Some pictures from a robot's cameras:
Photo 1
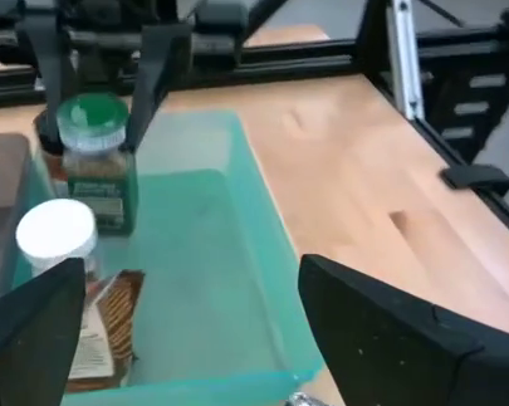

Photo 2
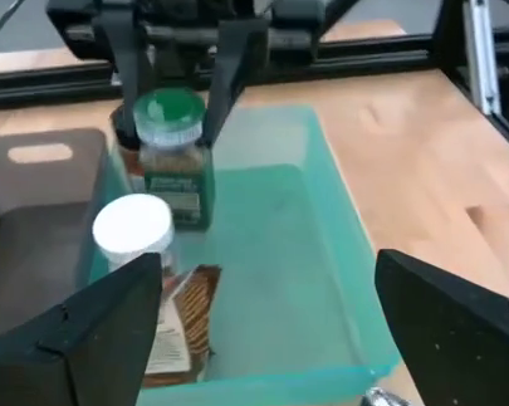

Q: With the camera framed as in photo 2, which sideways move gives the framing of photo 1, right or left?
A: right
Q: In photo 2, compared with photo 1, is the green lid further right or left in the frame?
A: right
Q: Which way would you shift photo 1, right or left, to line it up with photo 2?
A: right
